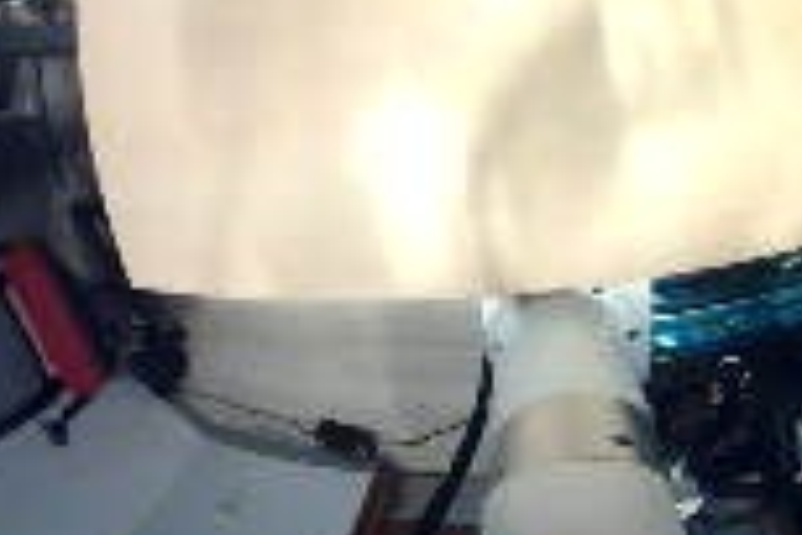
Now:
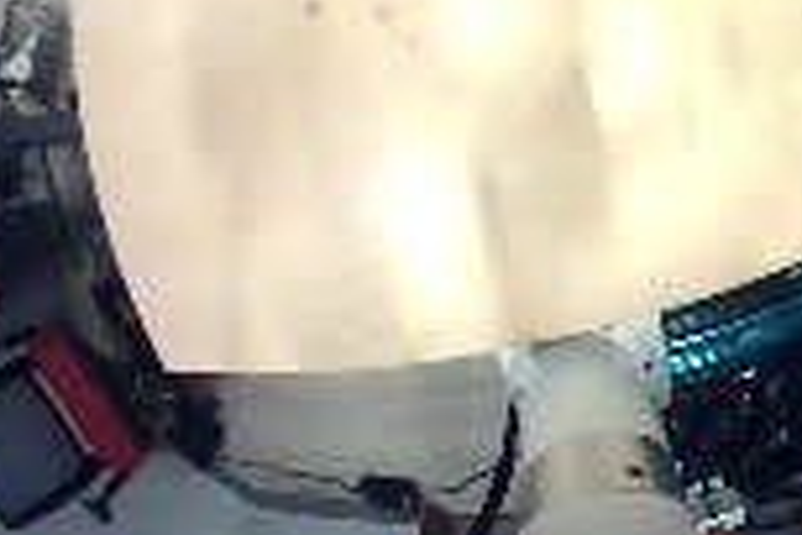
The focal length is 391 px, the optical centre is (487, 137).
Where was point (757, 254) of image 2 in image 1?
[761, 234]
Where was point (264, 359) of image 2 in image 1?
[240, 281]
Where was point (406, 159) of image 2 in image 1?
[414, 81]
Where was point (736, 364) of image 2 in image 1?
[716, 348]
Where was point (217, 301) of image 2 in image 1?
[195, 214]
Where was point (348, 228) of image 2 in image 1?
[343, 147]
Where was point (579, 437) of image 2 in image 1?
[562, 398]
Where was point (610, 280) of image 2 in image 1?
[610, 237]
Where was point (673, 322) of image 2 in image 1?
[660, 294]
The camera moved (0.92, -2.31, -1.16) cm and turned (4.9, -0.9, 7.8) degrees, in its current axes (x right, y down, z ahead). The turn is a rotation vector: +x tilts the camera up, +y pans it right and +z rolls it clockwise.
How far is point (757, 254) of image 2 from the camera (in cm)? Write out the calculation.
In image 1: (761, 234)
Lens distortion: too large to triangulate
Depth ≈ 24.2 cm
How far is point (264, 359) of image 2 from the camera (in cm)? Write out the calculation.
In image 1: (240, 281)
Lens distortion: too large to triangulate
Depth ≈ 28.5 cm
